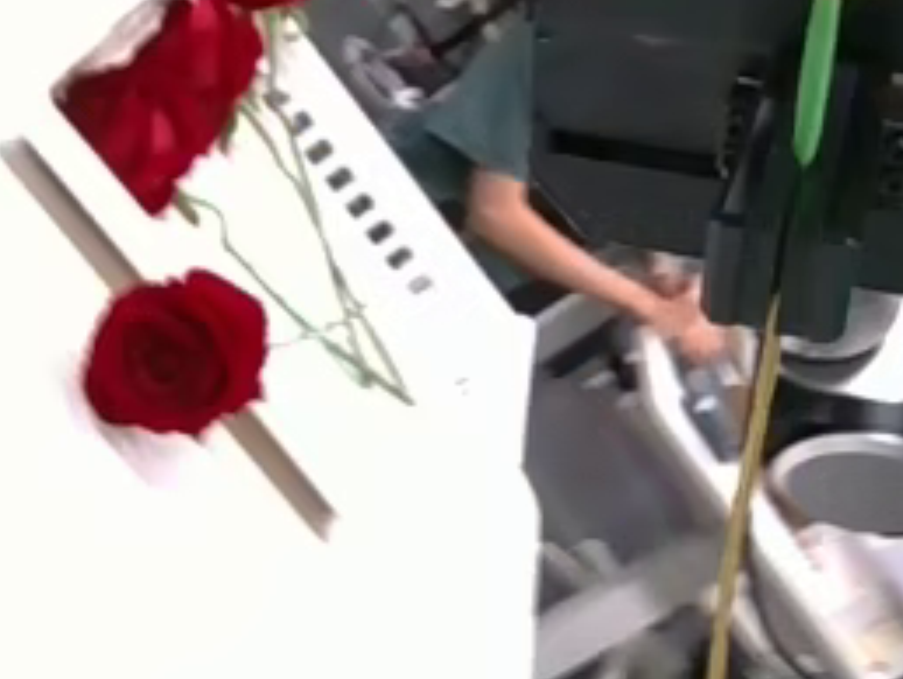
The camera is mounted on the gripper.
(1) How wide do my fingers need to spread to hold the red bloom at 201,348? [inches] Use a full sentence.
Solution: The width of the red bloom at 201,348 is 3.3in.
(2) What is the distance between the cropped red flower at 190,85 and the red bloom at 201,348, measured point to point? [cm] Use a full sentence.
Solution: The estimated distance from the red bloom at 201,348 to the cropped red flower at 190,85 is 19.8cm.
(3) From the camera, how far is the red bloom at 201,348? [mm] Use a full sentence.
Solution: In camera coordinates, the red bloom at 201,348 has a depth of 698mm.
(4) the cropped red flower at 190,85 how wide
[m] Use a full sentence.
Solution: The real-world width of the cropped red flower at 190,85 is close to 0.072m.
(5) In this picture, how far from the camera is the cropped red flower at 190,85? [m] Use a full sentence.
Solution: Measured from the camera, the cropped red flower at 190,85 is 0.818m away.
